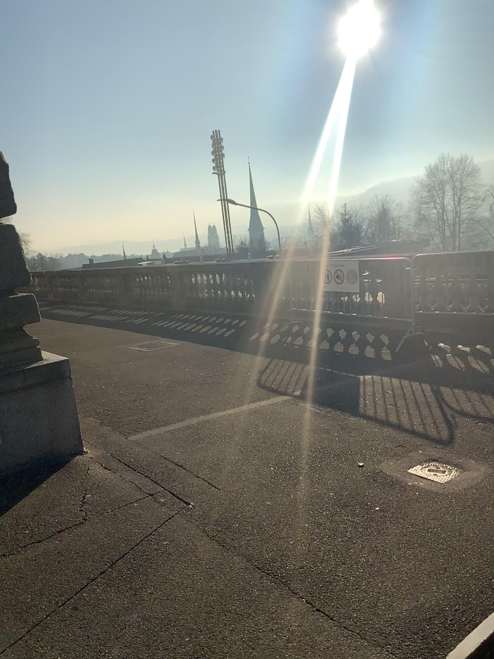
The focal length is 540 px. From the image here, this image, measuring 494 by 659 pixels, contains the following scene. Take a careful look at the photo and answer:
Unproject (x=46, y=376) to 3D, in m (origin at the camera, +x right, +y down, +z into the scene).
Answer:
(-1.43, 0.38, 3.90)

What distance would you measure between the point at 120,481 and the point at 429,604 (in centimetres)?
203

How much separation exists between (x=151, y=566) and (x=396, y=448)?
1894mm

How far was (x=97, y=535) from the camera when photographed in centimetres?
286

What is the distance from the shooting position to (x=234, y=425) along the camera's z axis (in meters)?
4.42

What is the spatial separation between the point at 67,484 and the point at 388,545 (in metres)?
2.03

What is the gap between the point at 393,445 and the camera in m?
3.77

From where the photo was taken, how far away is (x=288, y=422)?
4.41 meters

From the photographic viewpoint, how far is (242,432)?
13.8 feet

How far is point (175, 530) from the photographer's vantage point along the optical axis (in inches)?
113

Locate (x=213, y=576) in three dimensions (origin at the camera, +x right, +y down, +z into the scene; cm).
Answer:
(-14, 114, 244)

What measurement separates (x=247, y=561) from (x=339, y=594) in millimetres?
479

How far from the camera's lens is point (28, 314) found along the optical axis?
3887 millimetres

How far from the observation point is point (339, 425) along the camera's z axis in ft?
14.2

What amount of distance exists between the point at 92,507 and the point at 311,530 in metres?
1.29

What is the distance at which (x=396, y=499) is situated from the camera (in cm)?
301

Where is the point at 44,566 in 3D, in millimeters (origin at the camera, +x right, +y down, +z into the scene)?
(-968, 1169, 2605)
